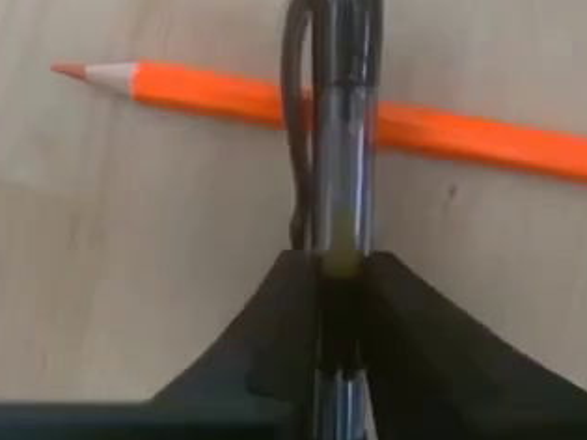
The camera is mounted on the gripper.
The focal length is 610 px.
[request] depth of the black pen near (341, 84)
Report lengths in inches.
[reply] 3.3
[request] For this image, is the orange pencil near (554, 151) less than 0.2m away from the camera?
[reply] Yes.
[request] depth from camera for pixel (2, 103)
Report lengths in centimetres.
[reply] 8.9
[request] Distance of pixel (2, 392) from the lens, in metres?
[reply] 0.101
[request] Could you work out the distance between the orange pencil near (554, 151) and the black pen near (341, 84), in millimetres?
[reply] 31
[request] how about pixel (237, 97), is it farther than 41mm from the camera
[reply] Yes.
